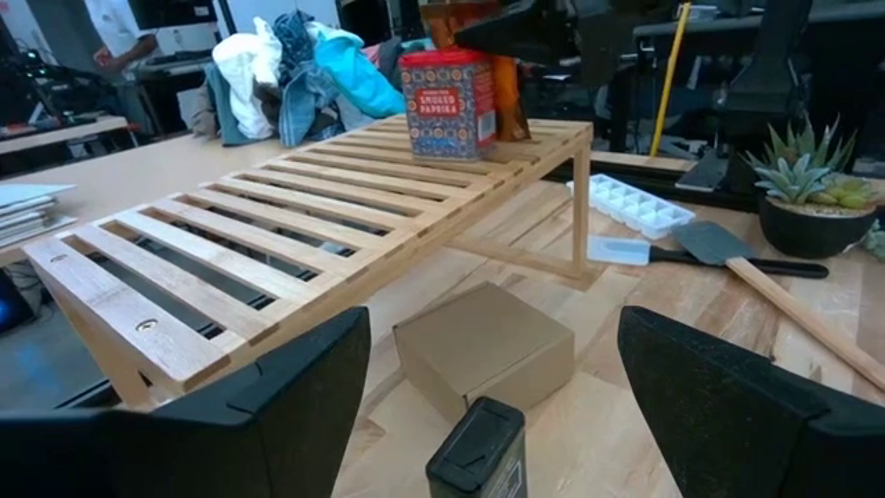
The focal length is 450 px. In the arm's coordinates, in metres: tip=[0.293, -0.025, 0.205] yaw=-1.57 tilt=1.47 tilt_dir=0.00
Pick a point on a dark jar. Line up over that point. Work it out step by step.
Dark jar: at (476, 450)
Where the gripper would land: below the image
Offset right in the image ~ -0.004 m
Offset up in the image ~ 0.077 m
Image right, in the arm's axes = (cos(yaw), sin(yaw)) = (cos(-1.57), sin(-1.57)) = (0.001, -1.000)
Image up, in the arm's axes = (-sin(yaw), cos(yaw)) = (1.000, 0.001)
Move = offset right * image right + offset up * image up = -0.004 * (0.001, -1.000) + 0.077 * (1.000, 0.001) = (0.077, 0.004) m
Target = tip + move = (0.293, -0.025) + (0.077, 0.004) = (0.370, -0.021) m
Length of the move = sqrt(0.077**2 + 0.004**2) = 0.077 m
Lined up to begin with (within 0.02 m)? 0.077 >= 0.02, so no
